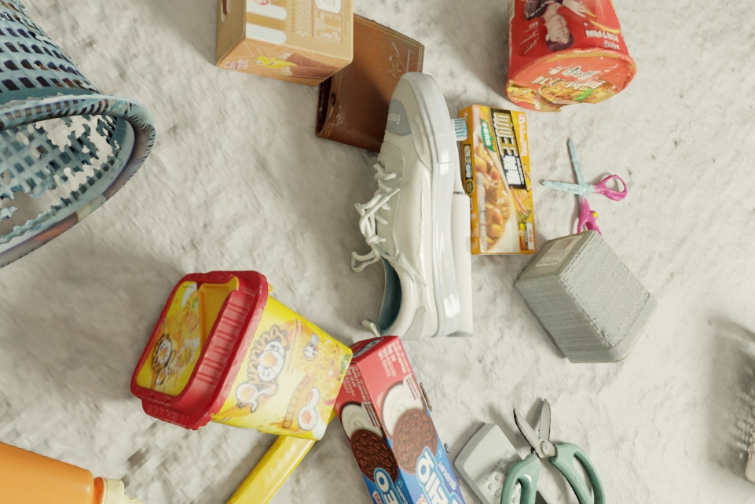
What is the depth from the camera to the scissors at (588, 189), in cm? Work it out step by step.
Edge pixels: (566, 144), (628, 191)
Physical span parallel to the image plane ≈ 9.0 cm
Span in pixels = √((628 − 566)² + (191 − 144)²) = 78 px
Focal length ≈ 720 px
Distance = focal length × physical span / span in pixels = 720 × 9.0 / 78 = 83.1 cm
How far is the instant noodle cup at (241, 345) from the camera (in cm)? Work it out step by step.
Edge pixels: (139, 359), (351, 357)
Physical span parallel to the image plane ≈ 16.2 cm
Span in pixels = √((351 − 139)² + (359 − 357)²) = 212 px
Distance = focal length × physical span / span in pixels = 720 × 16.2 / 212 = 55.0 cm
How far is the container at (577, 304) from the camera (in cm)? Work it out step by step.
Edge pixels: (541, 248), (630, 350)
Physical span parallel to the image plane ≈ 14.4 cm
Span in pixels = √((630 − 541)² + (350 − 248)²) = 135 px
Distance = focal length × physical span / span in pixels = 720 × 14.4 / 135 = 76.8 cm
